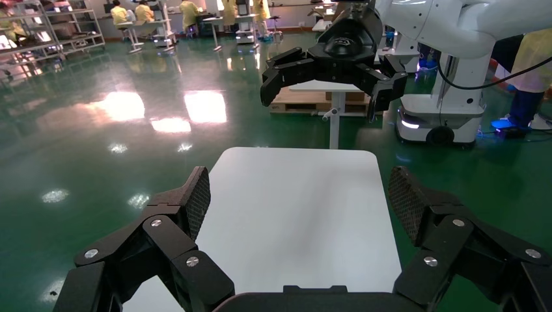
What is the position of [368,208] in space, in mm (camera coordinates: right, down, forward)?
(239, 130, 740)

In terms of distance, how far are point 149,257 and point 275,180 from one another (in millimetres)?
730

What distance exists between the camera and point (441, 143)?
79.22 inches

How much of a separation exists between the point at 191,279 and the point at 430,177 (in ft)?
6.38

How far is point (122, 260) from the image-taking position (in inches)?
3.78

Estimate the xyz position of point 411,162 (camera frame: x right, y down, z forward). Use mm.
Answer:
(907, 19, 1907)

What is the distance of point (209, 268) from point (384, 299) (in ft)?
0.16

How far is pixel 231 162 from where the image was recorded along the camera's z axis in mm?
904

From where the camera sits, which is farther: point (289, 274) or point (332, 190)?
point (332, 190)

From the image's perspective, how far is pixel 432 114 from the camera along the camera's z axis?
191.6 cm

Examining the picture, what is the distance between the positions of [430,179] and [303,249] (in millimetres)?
1425

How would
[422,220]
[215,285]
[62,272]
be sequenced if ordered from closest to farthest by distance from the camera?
[215,285] → [422,220] → [62,272]

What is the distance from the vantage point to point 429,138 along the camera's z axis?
2.01 metres

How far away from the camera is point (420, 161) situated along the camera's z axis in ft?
6.24

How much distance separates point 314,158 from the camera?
0.93 meters

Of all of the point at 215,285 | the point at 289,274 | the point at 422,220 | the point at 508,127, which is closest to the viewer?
the point at 215,285

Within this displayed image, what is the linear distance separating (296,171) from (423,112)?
144.5 centimetres

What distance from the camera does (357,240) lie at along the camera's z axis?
0.66 metres

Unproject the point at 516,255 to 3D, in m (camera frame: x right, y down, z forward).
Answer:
(0.077, 0.031, 0.091)

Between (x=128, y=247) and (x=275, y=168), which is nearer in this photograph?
(x=128, y=247)

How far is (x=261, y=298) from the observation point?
72mm

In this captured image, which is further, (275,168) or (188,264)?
(275,168)

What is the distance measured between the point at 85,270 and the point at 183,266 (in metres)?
0.03
